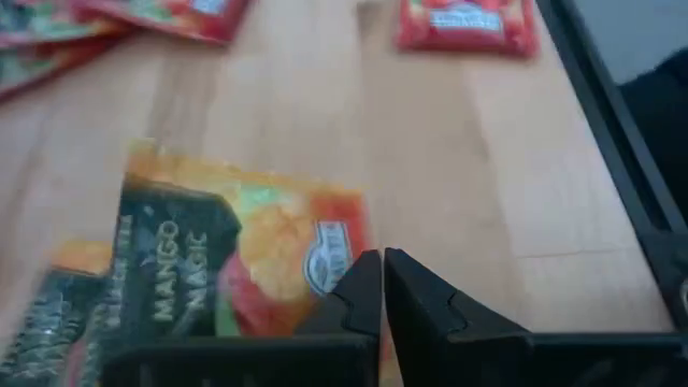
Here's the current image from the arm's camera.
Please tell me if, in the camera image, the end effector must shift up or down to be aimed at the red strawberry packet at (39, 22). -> Up.
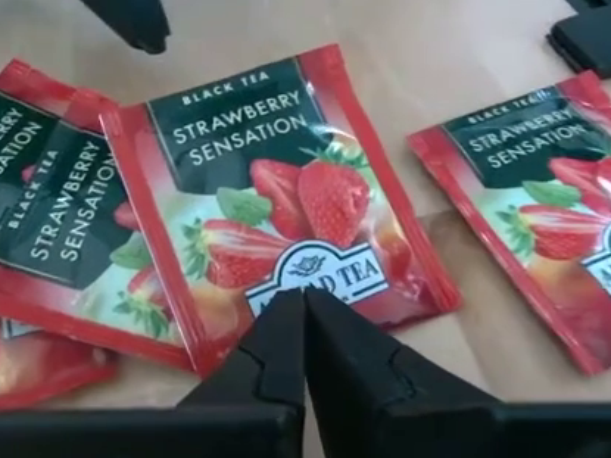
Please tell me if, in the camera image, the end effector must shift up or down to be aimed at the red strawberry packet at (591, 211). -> Up.
